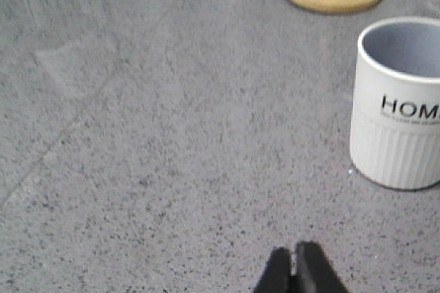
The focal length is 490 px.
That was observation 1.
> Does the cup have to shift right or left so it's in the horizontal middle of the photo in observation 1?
Left
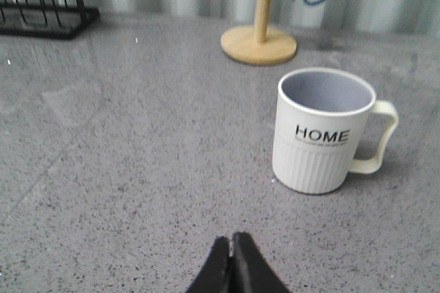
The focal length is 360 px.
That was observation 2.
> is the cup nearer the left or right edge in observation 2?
Right
